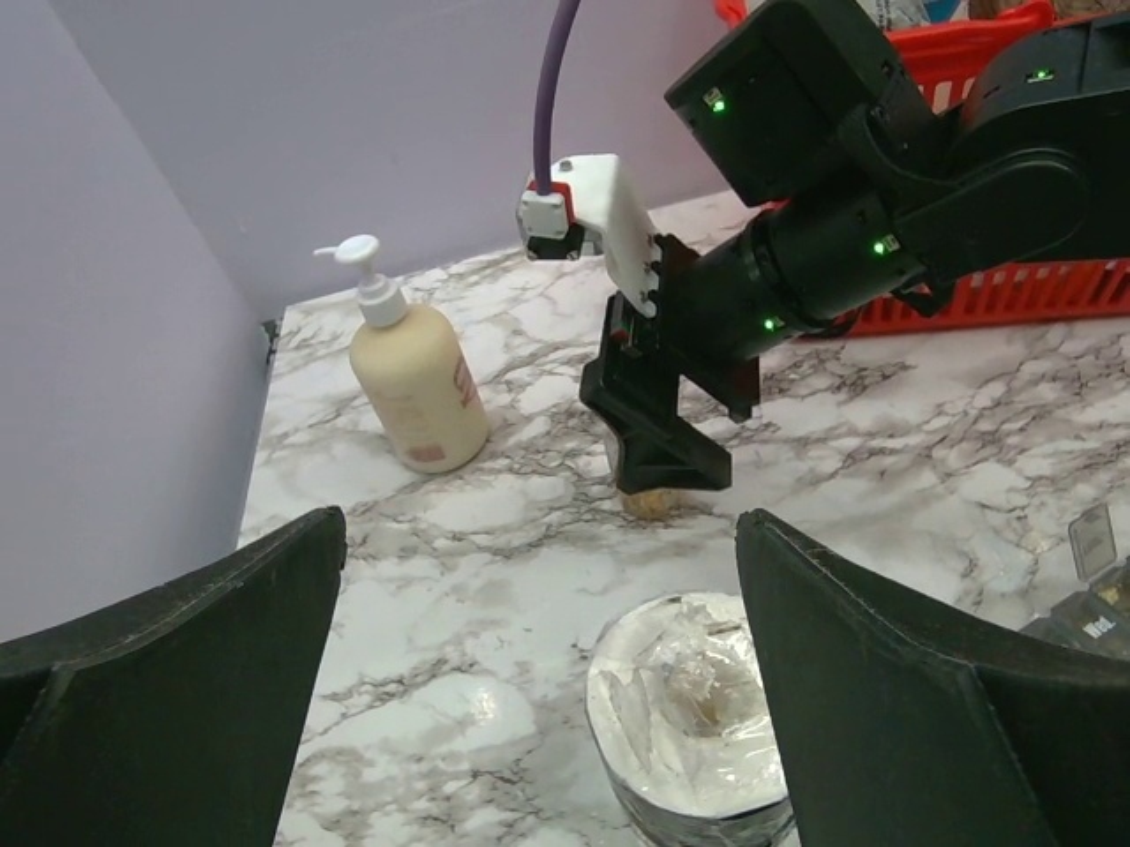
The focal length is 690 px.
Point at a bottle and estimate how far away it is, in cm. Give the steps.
Position in the image: (406, 353)
Opposite edges: (348, 239), (461, 465)
Size in the image = √((461 − 348)² + (465 − 239)²) = 253 px
Real size ≈ 19.0 cm
Depth = focal length × real size / size in the image = 690 × 19.0 / 253 = 51.8 cm
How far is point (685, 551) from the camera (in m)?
0.462
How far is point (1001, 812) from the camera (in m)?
0.061
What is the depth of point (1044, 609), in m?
0.390
